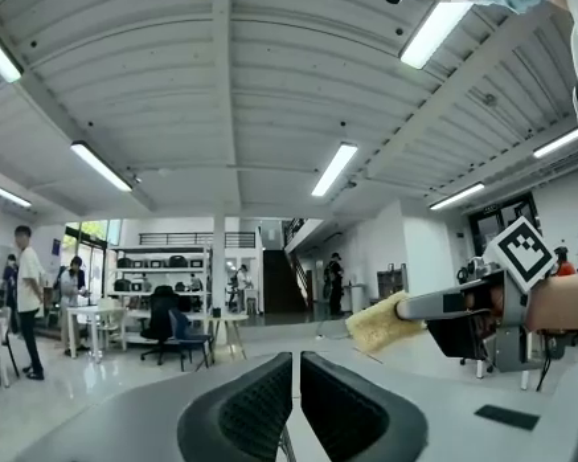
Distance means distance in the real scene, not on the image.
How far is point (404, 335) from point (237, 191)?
341.5cm

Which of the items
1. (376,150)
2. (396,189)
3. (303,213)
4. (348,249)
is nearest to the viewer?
(376,150)

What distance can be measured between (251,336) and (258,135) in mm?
3556

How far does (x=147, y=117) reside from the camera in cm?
186.0

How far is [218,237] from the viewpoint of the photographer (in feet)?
13.187

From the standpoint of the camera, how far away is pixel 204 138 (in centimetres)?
235.7

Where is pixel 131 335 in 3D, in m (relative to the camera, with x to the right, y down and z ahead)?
(-2.909, 1.824, 2.820)

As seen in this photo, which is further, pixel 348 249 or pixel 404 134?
pixel 348 249

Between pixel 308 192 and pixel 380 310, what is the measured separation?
383.1cm

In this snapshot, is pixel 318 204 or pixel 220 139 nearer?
pixel 220 139

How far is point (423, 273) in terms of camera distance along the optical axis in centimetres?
364.9

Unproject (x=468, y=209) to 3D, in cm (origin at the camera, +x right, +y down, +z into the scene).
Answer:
(458.3, -66.7, 409.3)

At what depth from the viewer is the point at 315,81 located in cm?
168.3

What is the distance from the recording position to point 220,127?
221.1 centimetres

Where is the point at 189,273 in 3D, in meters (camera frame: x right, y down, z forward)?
(-1.846, 0.755, 3.449)

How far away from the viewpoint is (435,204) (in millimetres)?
3500

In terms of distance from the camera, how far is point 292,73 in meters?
1.601

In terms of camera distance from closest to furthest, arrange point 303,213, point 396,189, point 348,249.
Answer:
point 396,189 < point 303,213 < point 348,249

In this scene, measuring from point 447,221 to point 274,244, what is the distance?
4.821m

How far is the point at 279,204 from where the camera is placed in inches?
173.49

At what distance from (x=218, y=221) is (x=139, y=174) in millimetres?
1764

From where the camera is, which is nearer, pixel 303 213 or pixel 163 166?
pixel 163 166

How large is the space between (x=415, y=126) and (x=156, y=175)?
3.748 metres
